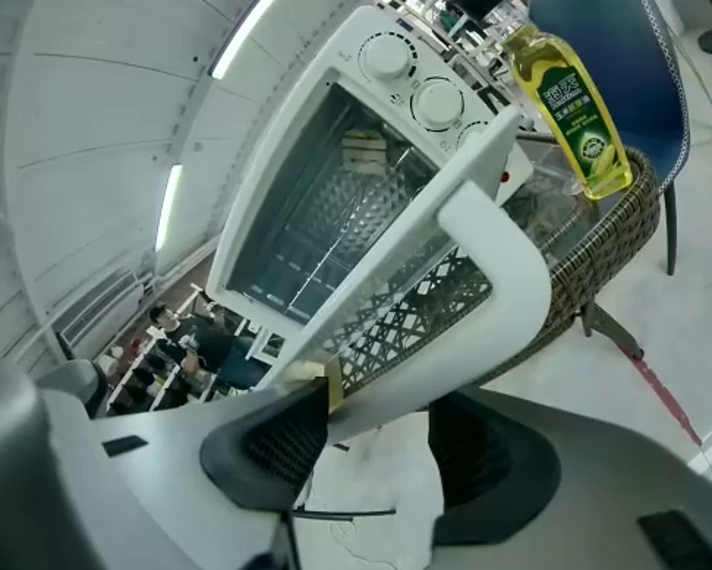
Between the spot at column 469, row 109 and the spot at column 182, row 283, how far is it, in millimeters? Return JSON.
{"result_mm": 4482}
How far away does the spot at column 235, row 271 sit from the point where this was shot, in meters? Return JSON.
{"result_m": 0.318}
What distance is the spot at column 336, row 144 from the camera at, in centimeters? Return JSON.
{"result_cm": 35.1}
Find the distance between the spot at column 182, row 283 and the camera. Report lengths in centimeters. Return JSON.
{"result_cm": 336.3}
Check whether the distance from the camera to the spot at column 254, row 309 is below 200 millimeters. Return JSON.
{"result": false}
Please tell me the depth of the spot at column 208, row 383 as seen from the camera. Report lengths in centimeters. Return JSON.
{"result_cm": 222.5}
